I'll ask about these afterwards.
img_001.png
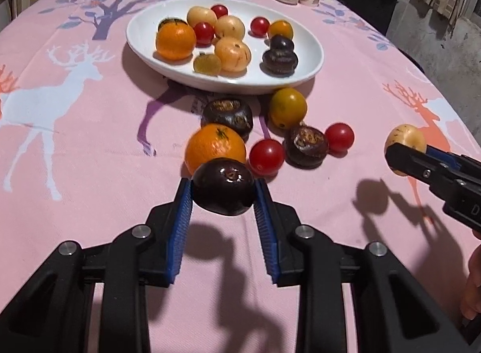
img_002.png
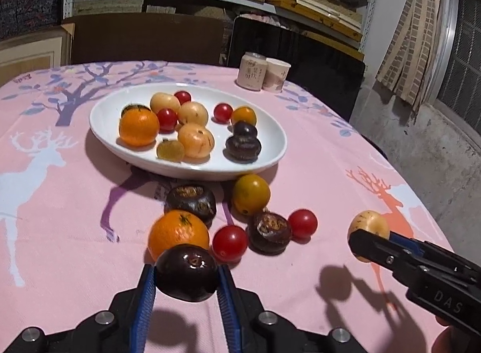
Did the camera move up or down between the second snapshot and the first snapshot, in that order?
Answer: down
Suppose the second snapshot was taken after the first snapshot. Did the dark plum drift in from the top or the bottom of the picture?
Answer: the top
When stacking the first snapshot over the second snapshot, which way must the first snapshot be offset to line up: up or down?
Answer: down
